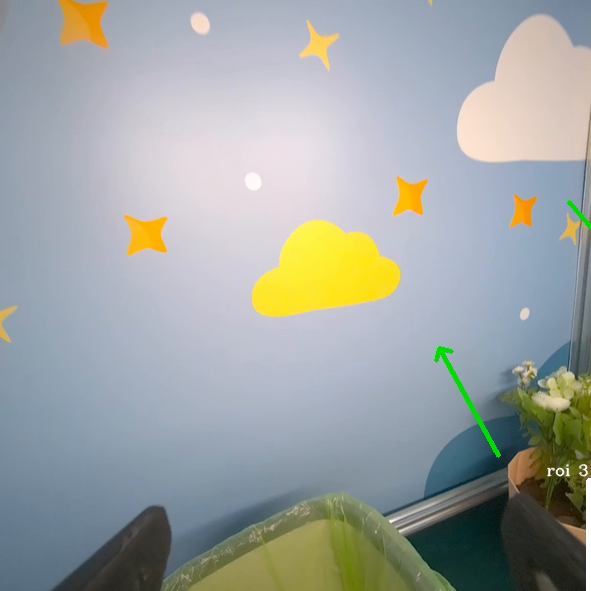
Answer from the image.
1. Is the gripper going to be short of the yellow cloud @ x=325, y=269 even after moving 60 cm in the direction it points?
No.
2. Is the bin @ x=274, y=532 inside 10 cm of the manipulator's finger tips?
No.
